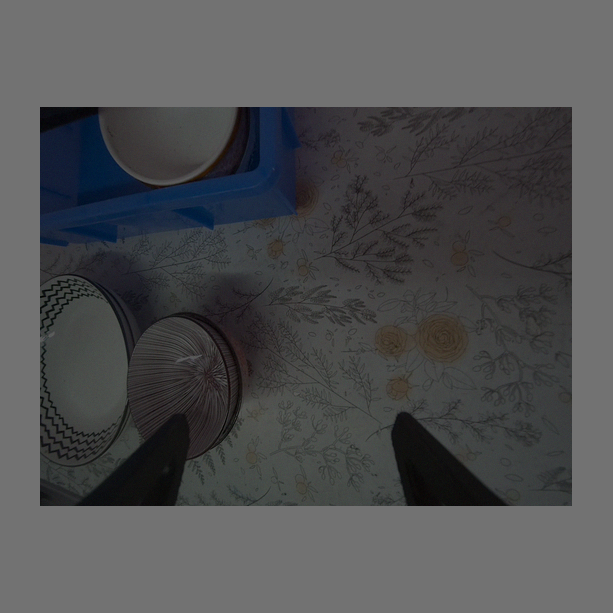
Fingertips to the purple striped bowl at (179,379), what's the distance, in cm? 20.8 centimetres.
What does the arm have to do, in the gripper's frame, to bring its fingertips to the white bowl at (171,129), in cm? Left by 10.4 centimetres; up by 10.9 centimetres; forward by 19.9 centimetres.
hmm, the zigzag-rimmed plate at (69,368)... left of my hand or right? Left.
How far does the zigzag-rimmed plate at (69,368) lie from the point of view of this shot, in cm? 33.3 centimetres.
